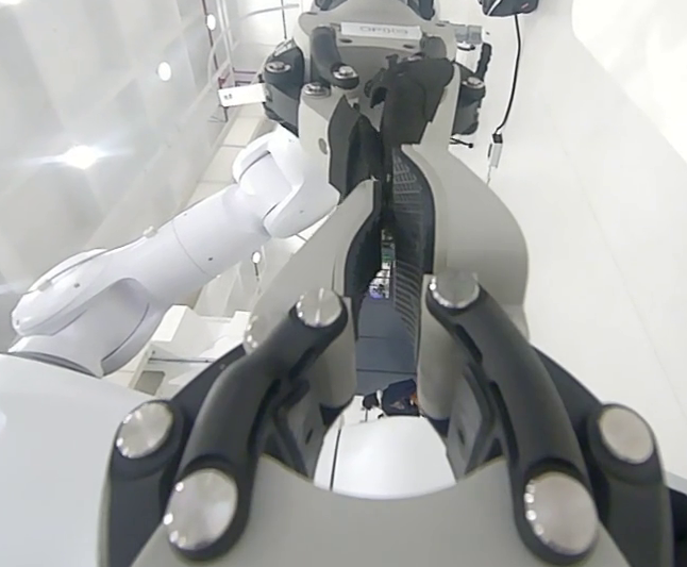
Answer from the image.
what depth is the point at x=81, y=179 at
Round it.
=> 528 centimeters from the camera.
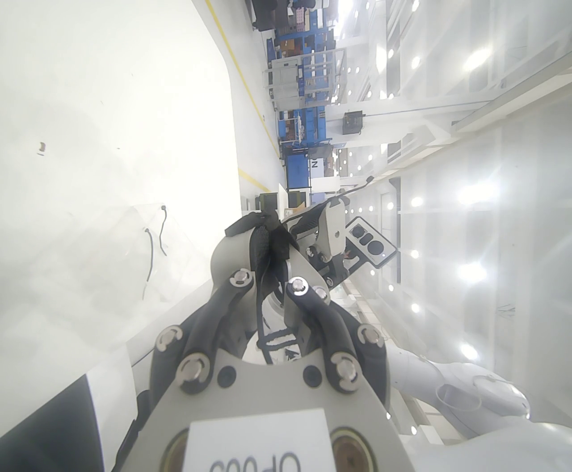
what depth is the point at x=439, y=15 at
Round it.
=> 406 centimeters from the camera.
